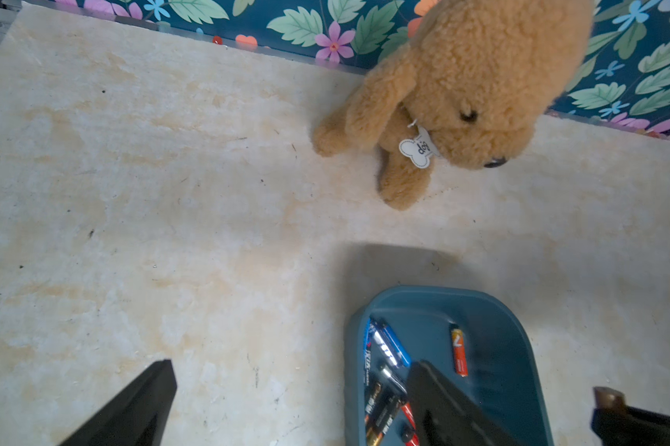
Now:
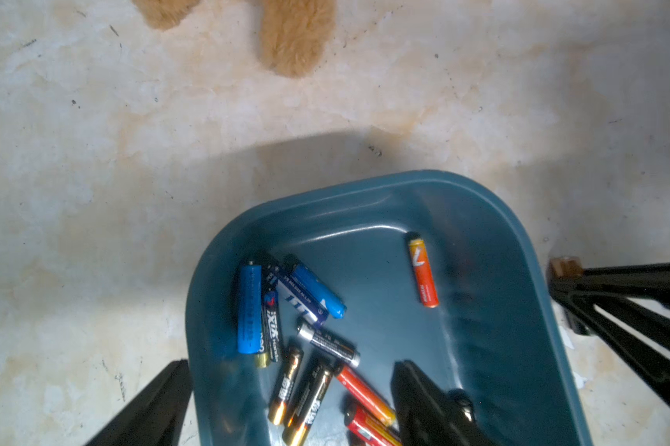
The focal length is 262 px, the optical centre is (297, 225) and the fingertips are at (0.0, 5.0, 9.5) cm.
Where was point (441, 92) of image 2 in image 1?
[475, 243]
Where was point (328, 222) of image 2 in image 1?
[407, 304]
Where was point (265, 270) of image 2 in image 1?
[370, 322]
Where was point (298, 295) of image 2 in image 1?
[387, 344]
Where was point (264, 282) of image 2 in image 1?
[368, 330]
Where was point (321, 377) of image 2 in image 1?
[395, 403]
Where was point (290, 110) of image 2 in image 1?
[389, 226]
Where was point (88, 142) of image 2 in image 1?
[266, 208]
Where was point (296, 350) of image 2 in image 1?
[378, 381]
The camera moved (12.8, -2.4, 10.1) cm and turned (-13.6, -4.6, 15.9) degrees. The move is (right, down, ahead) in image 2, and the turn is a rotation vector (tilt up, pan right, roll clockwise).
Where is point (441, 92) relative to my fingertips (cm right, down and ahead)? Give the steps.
In image 1: (475, 243)
Lens distortion: small
With the camera's turn undone = (475, 243) rotated by (13.6, 4.6, -15.9) degrees = (504, 122)
Disparity in x = 504 - 441 = 63 px
Pixels from centre = 504 - 297 = 207 px
Depth = (focal length · move right - pixels from centre · move ahead) / disparity = (262 · 12.8 - 207 · 10.1) / 63 = (3353.6 - 2090.7) / 63 = 1262.9 / 63 = 20.0 cm
Right of the camera ≈ 11.0 cm
Down from the camera ≈ -9.5 cm
Offset = (right, down, depth) - fingertips = (11.0, -9.5, 20.0) - (0.0, 5.0, 9.5) = (11.0, -14.5, 10.5) cm
Between the fingers? no
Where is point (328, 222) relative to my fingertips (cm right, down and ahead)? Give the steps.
In image 1: (407, 304)
Lens distortion: small
With the camera's turn undone = (407, 304) rotated by (13.6, 4.6, -15.9) degrees = (438, 206)
Disparity in x = 438 - 328 = 110 px
Pixels from centre = 438 - 297 = 141 px
Depth = (focal length · move right - pixels from centre · move ahead) / disparity = (262 · 12.8 - 141 · 10.1) / 110 = (3353.6 - 1424.1) / 110 = 1929.5 / 110 = 17.5 cm
Right of the camera = (x - centre x) · depth / focal length = (328 - 297) · 17.5 / 262 = 2.1 cm
Down from the camera = (y - centre y) · depth / focal length = (222 - 225) · 17.5 / 262 = -0.2 cm
Offset = (right, down, depth) - fingertips = (2.1, -0.2, 17.5) - (0.0, 5.0, 9.5) = (2.1, -5.2, 8.0) cm
Between the fingers? no
